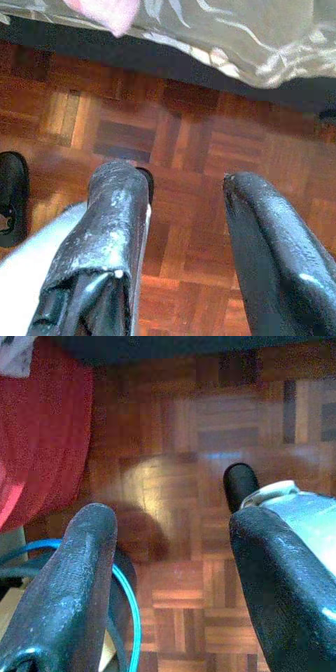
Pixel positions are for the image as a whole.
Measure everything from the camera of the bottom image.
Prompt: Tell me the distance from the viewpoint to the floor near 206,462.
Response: 25.3 in.

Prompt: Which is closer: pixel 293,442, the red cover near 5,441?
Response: The red cover near 5,441.

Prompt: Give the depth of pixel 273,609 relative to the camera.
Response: 2.8 in.

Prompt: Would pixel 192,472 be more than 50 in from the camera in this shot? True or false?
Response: False.

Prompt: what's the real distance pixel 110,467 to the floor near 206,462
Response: 8.9 in.

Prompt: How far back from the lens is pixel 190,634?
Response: 28.7 in.

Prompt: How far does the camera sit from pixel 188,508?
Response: 26.3 in.

